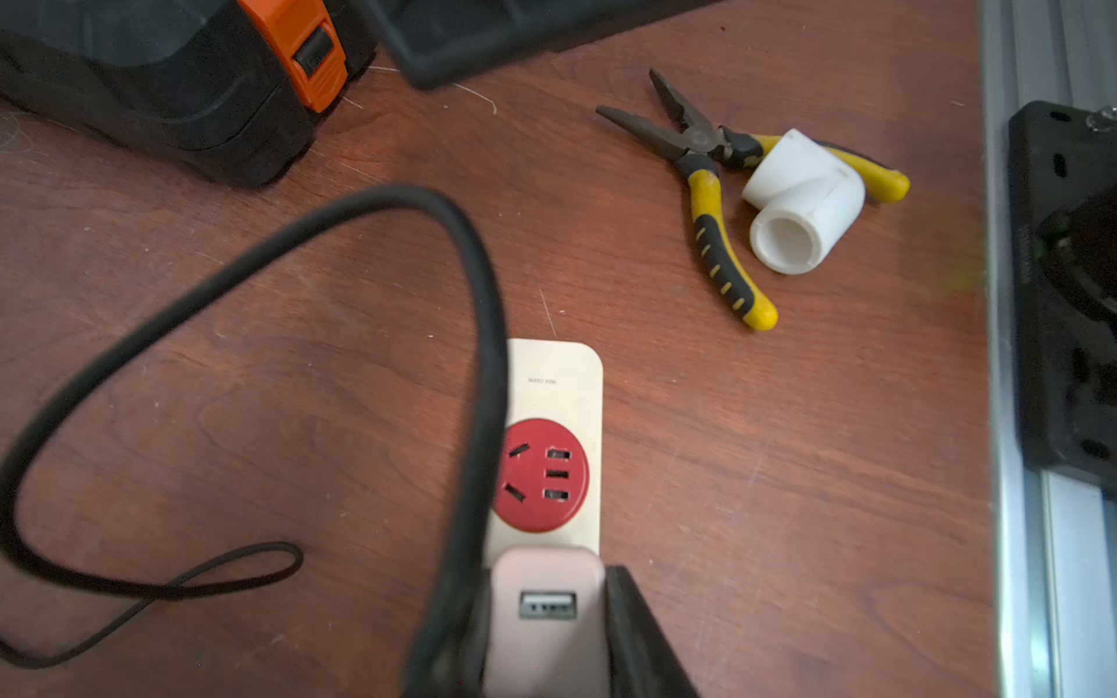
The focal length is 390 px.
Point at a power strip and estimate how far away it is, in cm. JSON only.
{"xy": [556, 381], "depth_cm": 15.6}
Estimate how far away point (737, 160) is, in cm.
18.6
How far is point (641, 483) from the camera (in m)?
0.151
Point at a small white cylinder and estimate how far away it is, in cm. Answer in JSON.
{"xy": [804, 190], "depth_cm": 15.9}
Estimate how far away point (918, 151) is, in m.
0.202
